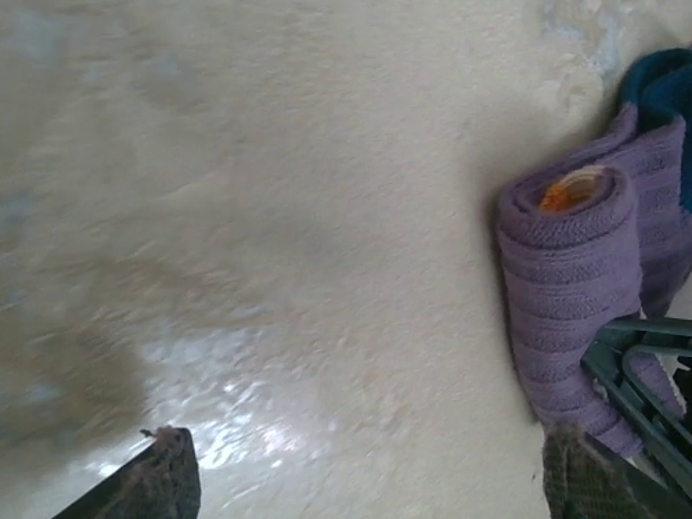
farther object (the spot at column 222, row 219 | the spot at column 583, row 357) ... the spot at column 583, row 357
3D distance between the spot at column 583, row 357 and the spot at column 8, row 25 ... 15.4 cm
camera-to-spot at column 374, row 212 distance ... 12.9 cm
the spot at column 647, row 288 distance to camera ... 18.7 cm
